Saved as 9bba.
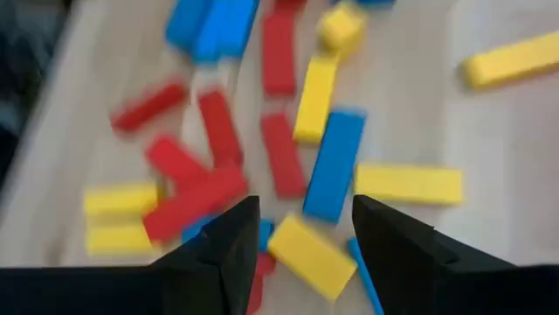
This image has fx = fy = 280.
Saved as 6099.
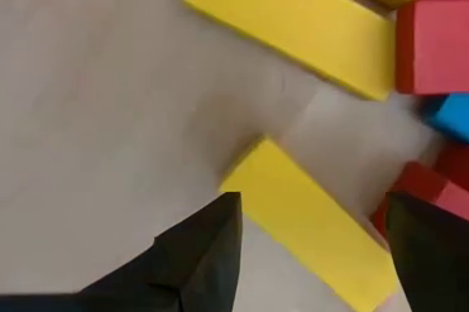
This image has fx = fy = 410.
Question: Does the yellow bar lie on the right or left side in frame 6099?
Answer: right

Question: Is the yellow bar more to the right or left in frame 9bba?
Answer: left

